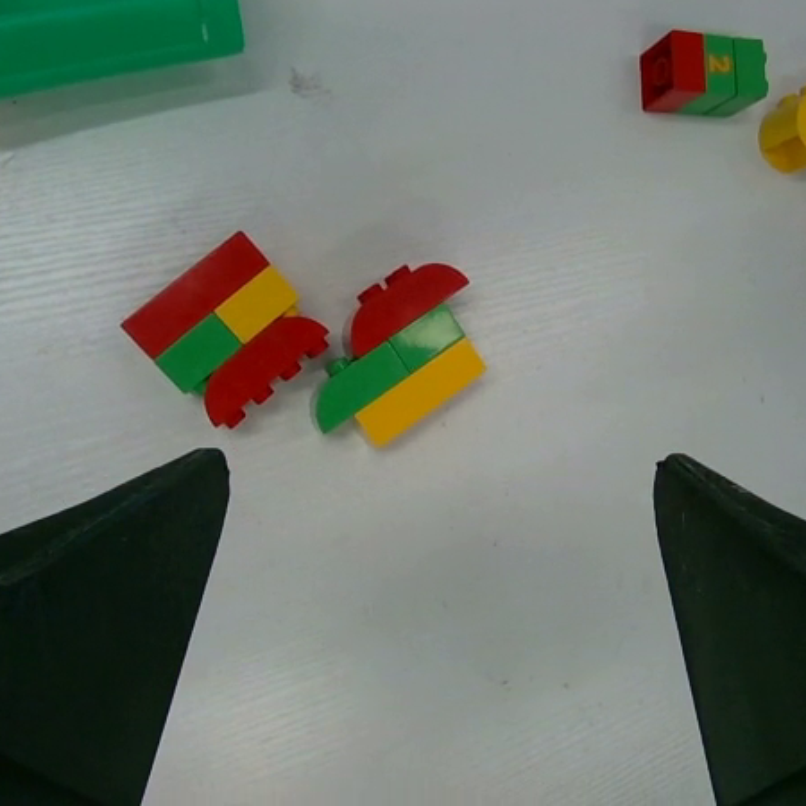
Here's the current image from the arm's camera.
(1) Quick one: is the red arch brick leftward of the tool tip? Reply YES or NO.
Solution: YES.
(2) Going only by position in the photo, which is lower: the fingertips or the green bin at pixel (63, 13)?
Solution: The fingertips.
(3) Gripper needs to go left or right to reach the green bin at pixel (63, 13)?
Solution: Left.
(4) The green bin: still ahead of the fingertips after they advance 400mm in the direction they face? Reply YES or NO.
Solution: NO.
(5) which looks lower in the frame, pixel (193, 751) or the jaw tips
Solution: Pixel (193, 751).
